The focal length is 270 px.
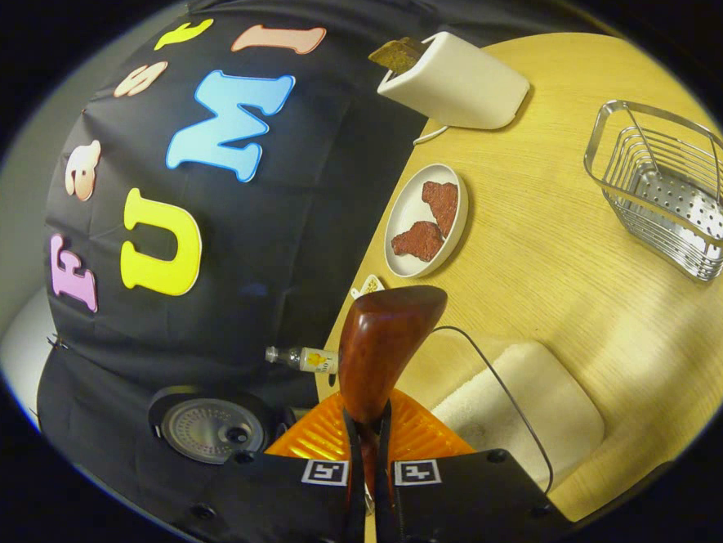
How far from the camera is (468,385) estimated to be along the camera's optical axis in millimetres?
239

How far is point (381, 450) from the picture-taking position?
7.4 centimetres

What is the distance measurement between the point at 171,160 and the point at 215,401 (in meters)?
0.709

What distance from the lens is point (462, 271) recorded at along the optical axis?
1.076ft

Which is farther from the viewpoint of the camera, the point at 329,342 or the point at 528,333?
the point at 329,342

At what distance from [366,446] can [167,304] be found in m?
0.865

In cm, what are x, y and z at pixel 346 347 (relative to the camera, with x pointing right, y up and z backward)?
(-0.5, -2.9, -8.5)

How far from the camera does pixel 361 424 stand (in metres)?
0.096

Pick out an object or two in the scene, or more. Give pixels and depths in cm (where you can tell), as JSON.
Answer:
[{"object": "wooden spoon", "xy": [379, 346], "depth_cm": 8.1}, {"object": "clear rice tub", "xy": [539, 402]}]

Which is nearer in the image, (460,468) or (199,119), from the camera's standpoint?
(460,468)

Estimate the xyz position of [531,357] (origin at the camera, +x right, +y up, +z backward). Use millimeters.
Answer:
(147, -85, -182)

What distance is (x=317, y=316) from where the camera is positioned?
0.814 meters

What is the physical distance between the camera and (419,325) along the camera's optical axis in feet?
0.270

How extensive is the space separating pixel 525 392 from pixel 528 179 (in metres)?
0.260

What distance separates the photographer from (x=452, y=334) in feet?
1.017

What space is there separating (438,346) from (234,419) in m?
0.378

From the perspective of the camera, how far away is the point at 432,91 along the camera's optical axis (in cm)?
24.0

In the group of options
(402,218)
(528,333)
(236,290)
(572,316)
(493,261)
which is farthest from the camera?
(236,290)
